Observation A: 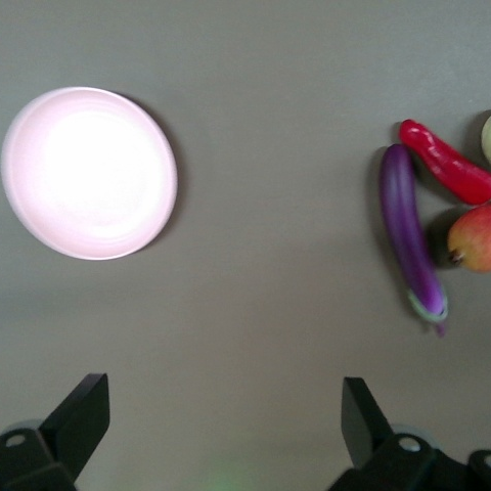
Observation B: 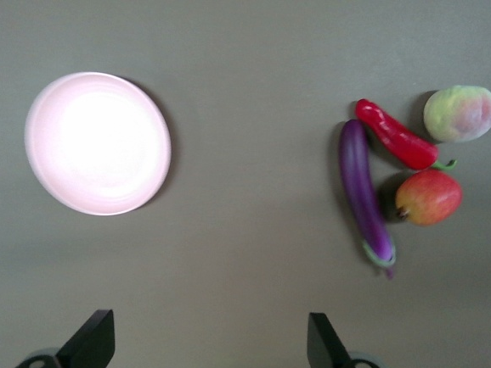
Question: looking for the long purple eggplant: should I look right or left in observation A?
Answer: Right

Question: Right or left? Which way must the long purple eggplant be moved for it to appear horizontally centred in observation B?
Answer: Left

